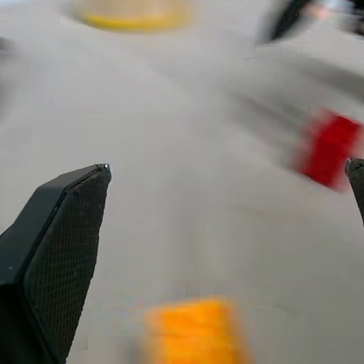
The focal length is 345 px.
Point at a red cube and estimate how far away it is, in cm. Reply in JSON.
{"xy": [331, 147], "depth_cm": 22.4}
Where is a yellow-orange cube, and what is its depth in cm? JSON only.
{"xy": [191, 332], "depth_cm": 12.8}
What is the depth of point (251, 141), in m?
0.283
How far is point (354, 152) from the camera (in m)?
0.224
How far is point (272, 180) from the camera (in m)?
0.247
